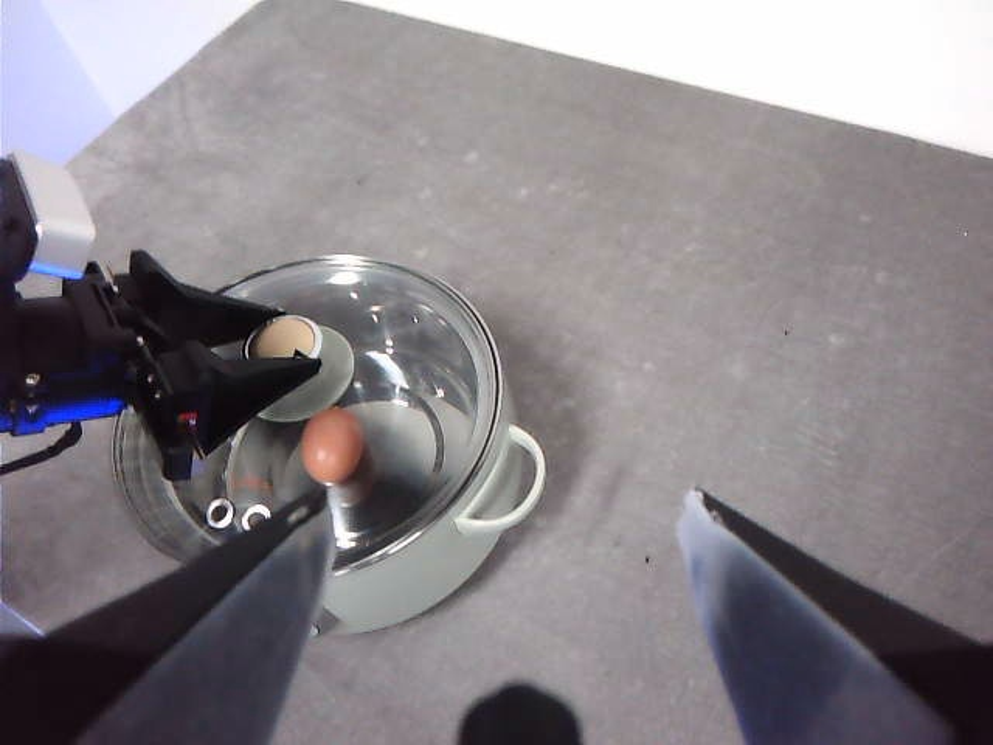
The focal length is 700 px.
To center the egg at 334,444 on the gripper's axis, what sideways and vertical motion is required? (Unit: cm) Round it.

left by 12 centimetres, down by 15 centimetres

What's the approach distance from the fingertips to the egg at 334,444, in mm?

~316 millimetres

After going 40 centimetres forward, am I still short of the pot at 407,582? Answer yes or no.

no

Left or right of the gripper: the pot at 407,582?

left

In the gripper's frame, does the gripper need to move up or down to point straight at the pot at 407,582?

down

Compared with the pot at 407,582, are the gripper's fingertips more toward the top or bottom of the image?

top

